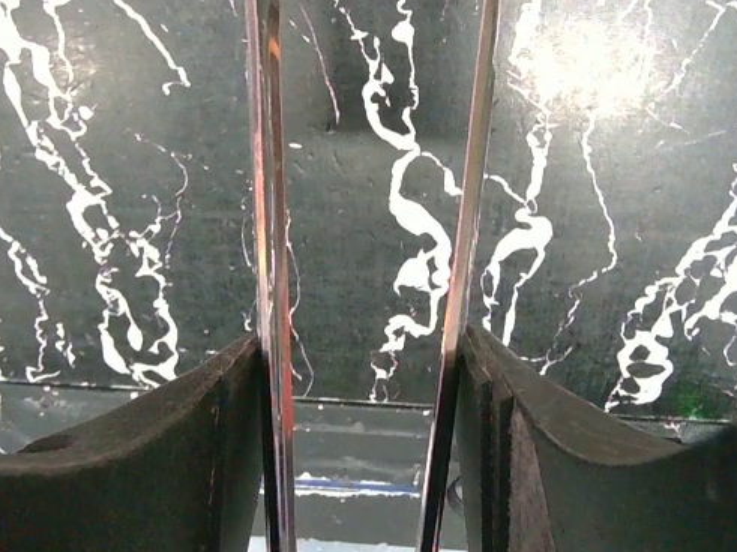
Between the point at (x=562, y=347) and the point at (x=712, y=32), the object deeper in the scene is the point at (x=562, y=347).
Between the point at (x=143, y=311) and the point at (x=373, y=56), the object deeper in the scene is the point at (x=143, y=311).
Between the point at (x=111, y=416) and the point at (x=497, y=231), the object deeper in the scene is the point at (x=497, y=231).
The scene depth at the point at (x=617, y=233) is 9.0 inches.
Measured point to point, the point at (x=143, y=311) and the point at (x=712, y=32) are 10.0 inches apart.
The 3D distance between the point at (x=373, y=56) and the point at (x=617, y=233) comes to 4.6 inches.
